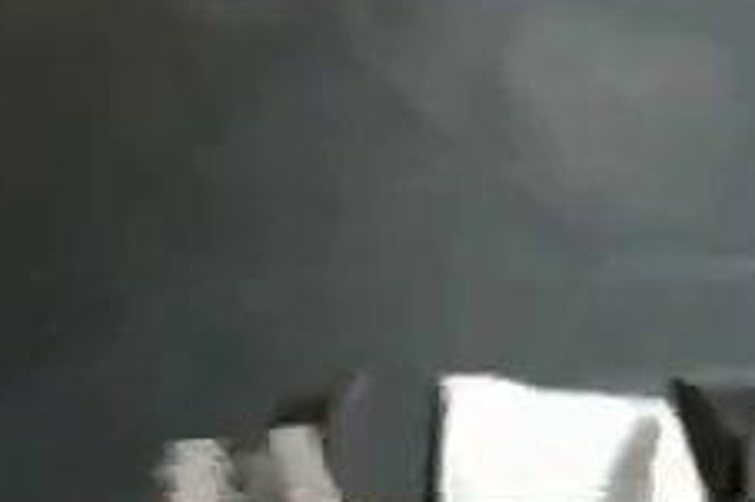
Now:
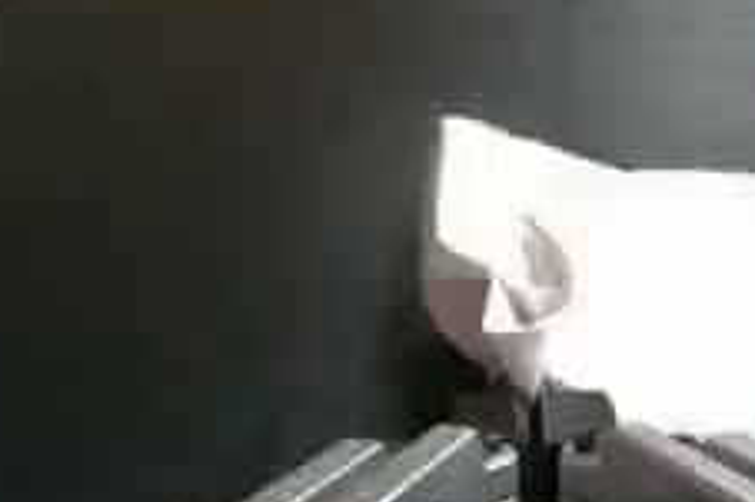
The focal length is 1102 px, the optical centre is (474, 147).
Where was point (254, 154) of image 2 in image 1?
out of view
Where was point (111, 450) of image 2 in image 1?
out of view
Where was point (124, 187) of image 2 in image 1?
out of view
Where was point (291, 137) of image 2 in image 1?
out of view
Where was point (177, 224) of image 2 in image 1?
out of view
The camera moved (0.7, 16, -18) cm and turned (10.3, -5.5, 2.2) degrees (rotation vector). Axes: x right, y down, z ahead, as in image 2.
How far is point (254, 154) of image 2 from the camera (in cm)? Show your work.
In image 1: out of view, so can't triangulate
Depth ≈ 29.3 cm
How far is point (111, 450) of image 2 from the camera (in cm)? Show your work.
In image 1: out of view, so can't triangulate
Depth ≈ 20.3 cm
